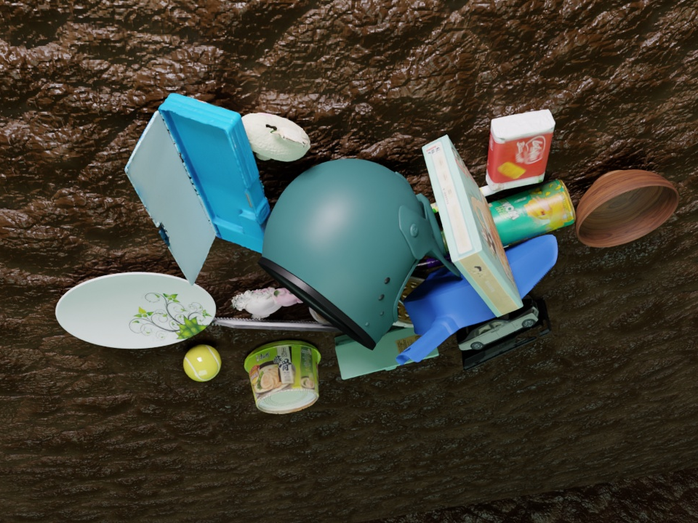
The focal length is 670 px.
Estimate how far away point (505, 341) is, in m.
1.240
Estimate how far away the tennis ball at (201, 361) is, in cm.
118.5
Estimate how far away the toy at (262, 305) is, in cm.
106.2
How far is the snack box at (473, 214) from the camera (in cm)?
83.7
